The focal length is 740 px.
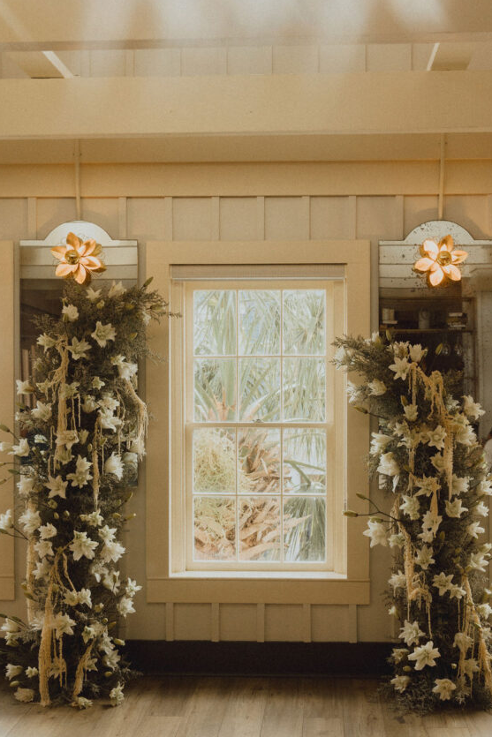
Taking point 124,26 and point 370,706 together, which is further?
point 370,706

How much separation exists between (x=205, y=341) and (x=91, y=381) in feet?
2.66

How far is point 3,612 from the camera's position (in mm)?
4213

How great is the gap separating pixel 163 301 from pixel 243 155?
2.95 ft

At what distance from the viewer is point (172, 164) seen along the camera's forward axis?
422 cm

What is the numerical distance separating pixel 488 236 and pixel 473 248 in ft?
0.41

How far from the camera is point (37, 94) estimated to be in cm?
373

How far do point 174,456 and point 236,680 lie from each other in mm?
1276

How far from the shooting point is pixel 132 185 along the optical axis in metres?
4.24

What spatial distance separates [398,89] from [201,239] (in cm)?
132

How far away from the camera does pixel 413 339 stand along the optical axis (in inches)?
159

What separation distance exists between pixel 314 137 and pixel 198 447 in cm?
182

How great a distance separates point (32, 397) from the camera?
4.12 meters

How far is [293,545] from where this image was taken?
4.26m

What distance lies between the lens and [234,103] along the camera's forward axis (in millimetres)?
3645

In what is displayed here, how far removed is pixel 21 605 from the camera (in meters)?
4.20

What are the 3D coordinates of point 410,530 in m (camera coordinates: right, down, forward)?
(0.83, 0.81, 3.71)

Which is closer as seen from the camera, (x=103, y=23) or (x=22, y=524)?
(x=103, y=23)

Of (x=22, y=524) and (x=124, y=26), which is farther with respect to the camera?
(x=22, y=524)

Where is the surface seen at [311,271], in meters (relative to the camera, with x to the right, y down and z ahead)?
(0.36, -0.54, 4.15)

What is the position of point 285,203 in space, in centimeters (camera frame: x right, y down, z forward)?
(22, -93, 419)
